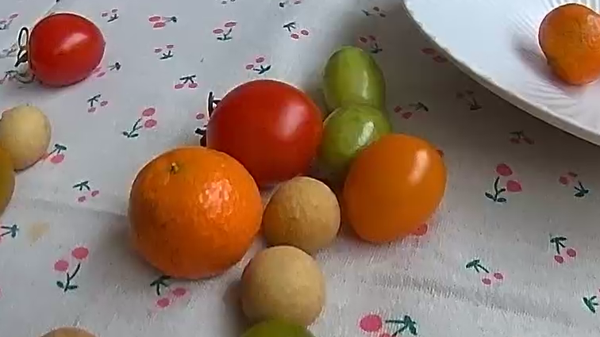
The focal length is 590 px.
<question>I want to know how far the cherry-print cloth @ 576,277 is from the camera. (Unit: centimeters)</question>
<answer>18.3 centimeters</answer>
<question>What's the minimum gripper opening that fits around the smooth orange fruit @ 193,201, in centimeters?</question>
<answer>4.1 centimeters</answer>
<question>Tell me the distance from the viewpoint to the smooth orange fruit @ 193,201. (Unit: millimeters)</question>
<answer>171 millimeters</answer>
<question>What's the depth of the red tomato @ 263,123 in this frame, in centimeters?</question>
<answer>19.8 centimeters</answer>
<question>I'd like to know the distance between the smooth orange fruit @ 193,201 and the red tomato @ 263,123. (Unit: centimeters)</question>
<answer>4.3 centimeters</answer>
